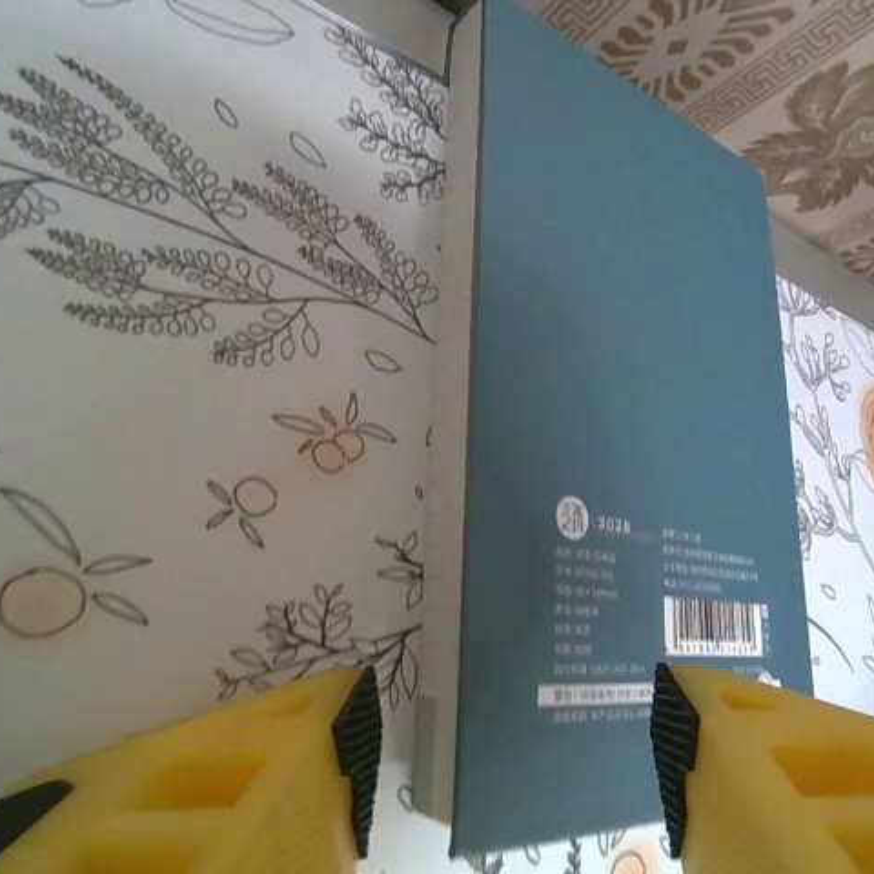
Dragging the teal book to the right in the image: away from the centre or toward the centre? away from the centre
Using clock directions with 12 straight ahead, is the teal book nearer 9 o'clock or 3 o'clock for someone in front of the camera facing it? 9 o'clock
